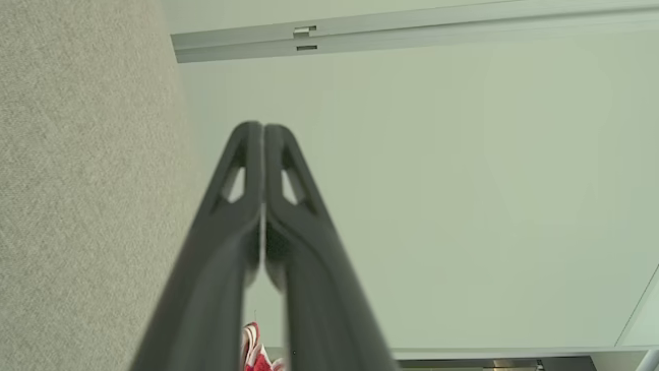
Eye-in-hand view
Quick one: depth of the spot at pixel 611,190?
A: 96.3 centimeters B: 167.7 centimeters C: 291.9 centimeters
Answer: A
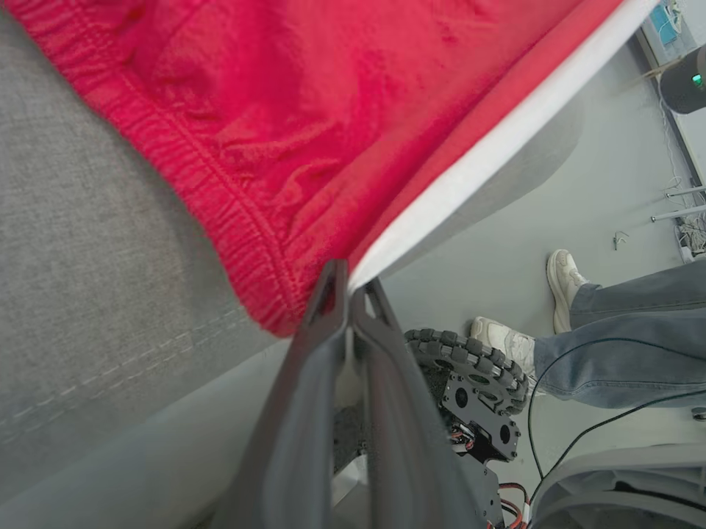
Quick one: depth of the white shoe at 565,275?
A: 93.3 centimeters B: 47.9 centimeters
Answer: A
